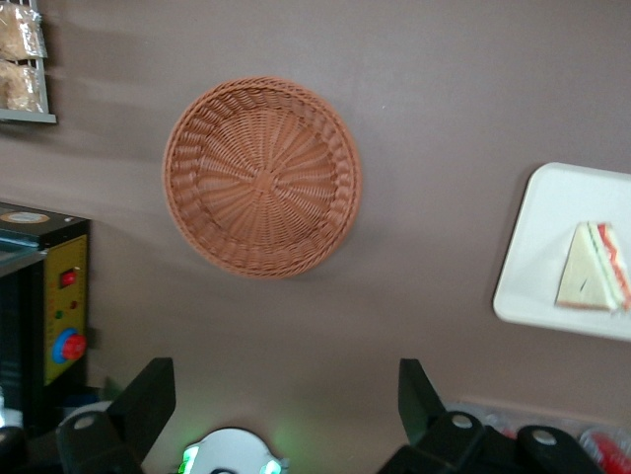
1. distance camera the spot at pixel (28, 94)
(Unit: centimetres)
54.8
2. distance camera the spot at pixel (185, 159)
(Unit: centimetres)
57.5
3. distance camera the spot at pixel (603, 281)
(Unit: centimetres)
60.9
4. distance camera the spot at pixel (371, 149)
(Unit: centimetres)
59.3
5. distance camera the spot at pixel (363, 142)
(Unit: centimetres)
59.0
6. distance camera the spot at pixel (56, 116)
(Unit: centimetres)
59.9
